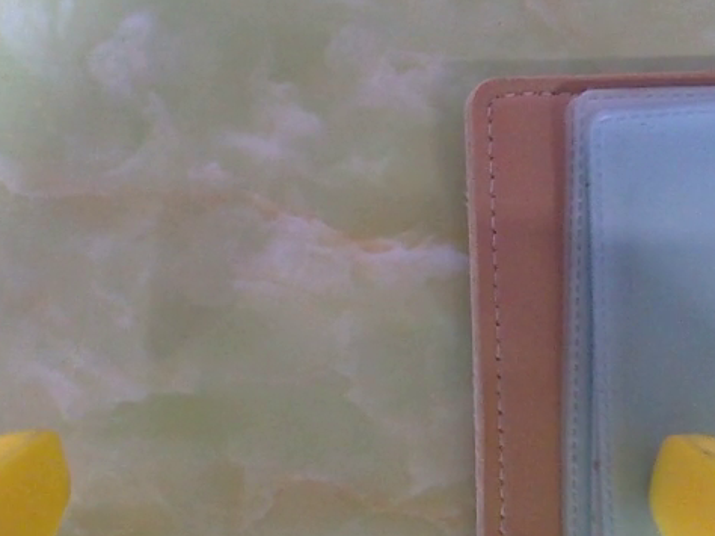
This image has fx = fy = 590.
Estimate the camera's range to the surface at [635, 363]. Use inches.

That's 3.7 inches.

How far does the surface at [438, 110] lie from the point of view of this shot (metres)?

0.102 metres, roughly.

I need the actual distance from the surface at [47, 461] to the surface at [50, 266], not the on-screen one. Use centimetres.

Roughly 3.4 centimetres in a straight line.

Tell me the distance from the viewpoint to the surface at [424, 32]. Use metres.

It's about 0.102 metres away.

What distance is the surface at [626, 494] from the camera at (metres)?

Roughly 0.098 metres.

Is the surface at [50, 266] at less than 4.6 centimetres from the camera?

No

